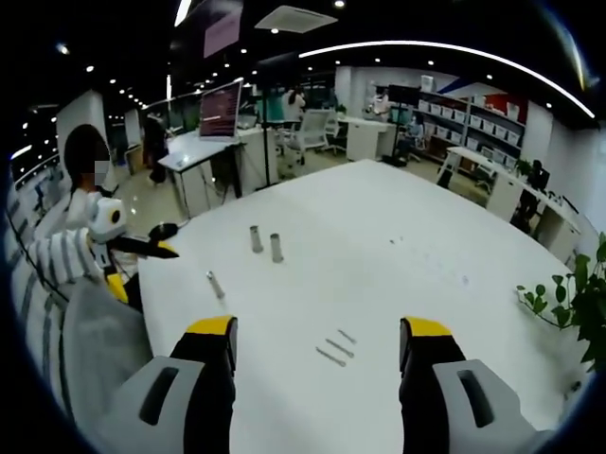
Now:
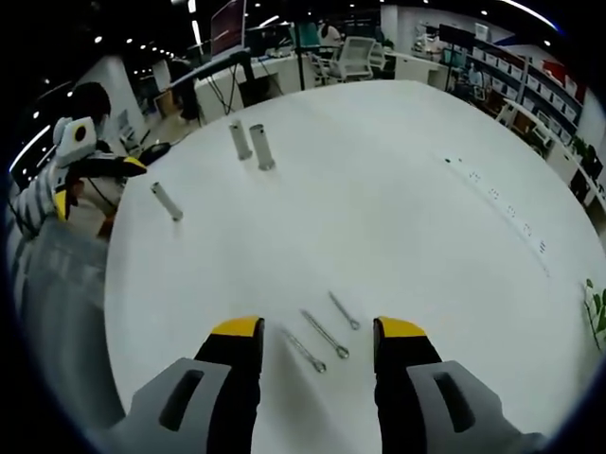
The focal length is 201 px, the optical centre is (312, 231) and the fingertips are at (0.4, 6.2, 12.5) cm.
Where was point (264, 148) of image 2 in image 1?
[277, 248]
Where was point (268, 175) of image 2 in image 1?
[280, 266]
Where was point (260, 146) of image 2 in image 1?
[275, 247]
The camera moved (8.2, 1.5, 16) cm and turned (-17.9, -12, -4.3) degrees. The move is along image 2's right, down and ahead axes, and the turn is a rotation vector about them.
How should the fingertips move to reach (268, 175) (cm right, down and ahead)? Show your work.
In image 1: (280, 266)
Lens distortion: small
Corrected for the turn = (280, 266) rotated by (17.9, 12, 4.3) degrees = (323, 202)
Shift in x = 323 − 268 = 55 px
Pixels from centre = 323 − 312 = 11 px
Depth = (focal length × move right − pixels from centre × move ahead) / shift = (201 × 8.2 − 11 × 16) / 55 = (1648.2 − 176) / 55 = 1472.2 / 55 = 26.8 cm
Right of the camera ≈ -6.1 cm
Down from the camera ≈ -7.9 cm
Offset = (right, down, depth) − fingertips = (-6.1, -7.9, 26.8) − (0.4, 6.2, 12.5) = (-6.5, -14.1, 14.3) cm
Between the fingers? no
